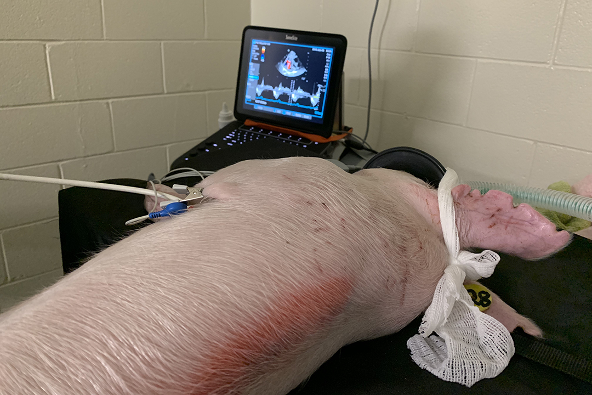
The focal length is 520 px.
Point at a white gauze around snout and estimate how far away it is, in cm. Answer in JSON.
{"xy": [457, 312], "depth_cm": 81.9}
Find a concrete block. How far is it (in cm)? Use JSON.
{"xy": [105, 69], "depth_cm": 161.1}
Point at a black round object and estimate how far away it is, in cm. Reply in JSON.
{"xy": [409, 163], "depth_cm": 103.2}
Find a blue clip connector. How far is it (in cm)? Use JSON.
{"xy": [169, 210], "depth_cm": 78.0}
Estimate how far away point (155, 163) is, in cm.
183.2
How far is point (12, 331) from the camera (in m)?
0.59
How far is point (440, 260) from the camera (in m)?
0.82
